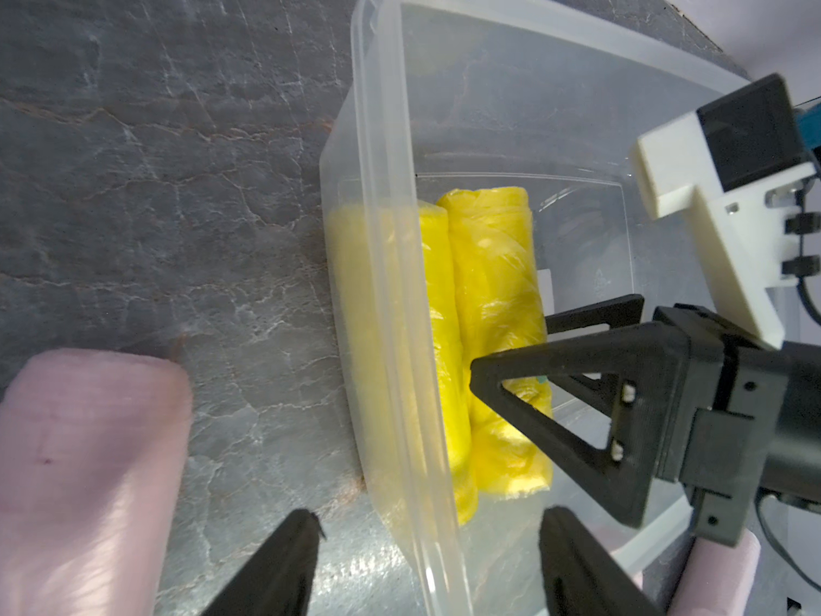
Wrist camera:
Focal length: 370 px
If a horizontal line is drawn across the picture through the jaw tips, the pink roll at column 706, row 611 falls below it.
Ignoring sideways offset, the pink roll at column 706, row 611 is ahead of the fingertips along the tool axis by 0.12 metres.
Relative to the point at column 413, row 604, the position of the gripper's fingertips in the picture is higher.
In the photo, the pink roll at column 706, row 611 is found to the right of the gripper.
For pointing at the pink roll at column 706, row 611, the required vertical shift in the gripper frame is down.
